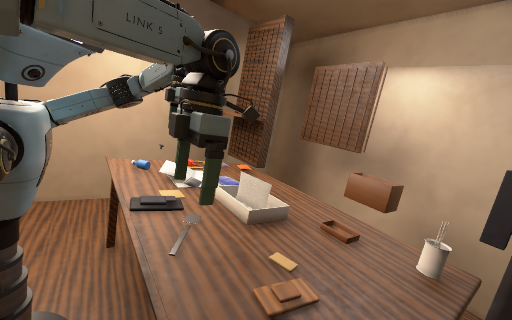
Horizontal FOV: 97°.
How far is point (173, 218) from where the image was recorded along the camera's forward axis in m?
1.040

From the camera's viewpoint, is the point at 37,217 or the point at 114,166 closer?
the point at 114,166

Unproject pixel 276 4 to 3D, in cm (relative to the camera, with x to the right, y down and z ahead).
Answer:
(23.9, -181.4, 265.4)

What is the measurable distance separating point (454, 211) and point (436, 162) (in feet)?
1.534

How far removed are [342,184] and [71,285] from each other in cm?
280.8

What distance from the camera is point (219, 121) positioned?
328mm

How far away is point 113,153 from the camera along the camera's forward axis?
2671 mm

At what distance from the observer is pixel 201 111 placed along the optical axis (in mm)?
337

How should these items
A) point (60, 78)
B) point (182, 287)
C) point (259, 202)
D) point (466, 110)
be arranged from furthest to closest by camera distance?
point (60, 78) > point (466, 110) > point (259, 202) > point (182, 287)

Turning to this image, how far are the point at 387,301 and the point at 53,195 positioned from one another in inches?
122.31

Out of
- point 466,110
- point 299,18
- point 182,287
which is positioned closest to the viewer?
point 182,287

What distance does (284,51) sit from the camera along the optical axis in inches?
99.05

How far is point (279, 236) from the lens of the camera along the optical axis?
106.4 centimetres

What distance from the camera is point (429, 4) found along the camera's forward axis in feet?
6.966

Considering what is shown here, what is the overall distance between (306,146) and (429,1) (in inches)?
80.19

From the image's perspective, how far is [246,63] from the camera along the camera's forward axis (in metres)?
2.953

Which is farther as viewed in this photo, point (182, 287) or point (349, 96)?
point (349, 96)

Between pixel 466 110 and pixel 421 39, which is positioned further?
pixel 421 39

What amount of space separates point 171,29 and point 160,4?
0.085 feet

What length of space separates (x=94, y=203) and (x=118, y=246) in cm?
94.8

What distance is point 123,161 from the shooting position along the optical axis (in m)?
1.765

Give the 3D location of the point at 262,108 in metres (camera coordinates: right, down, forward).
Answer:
(0.076, -0.600, 2.650)

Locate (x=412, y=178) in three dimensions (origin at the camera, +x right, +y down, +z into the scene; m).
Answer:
(1.618, 0.191, 2.353)
